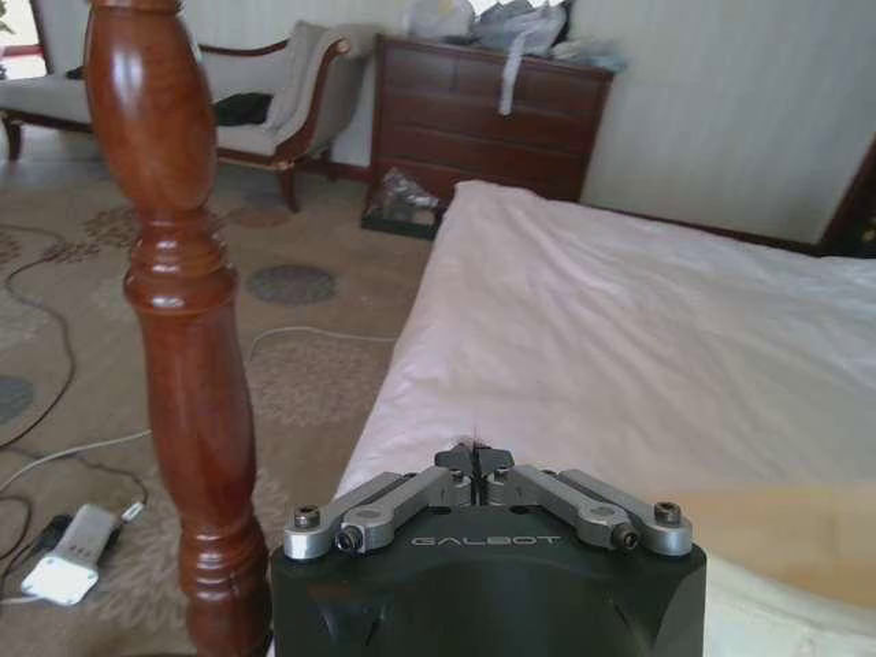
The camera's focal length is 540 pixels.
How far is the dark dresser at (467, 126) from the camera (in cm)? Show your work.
Real size: about 113.4 cm
Edge pixels: (375, 113), (593, 144)
Size in the image = sqrt((593 - 375)^2 + (144 - 113)^2) = 220 px
Depth = focal length * real size / size in the image = 540 * 113.4 / 220 = 278.3 cm
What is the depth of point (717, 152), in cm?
314.6
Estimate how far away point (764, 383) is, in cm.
82.9
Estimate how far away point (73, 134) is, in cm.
340.9
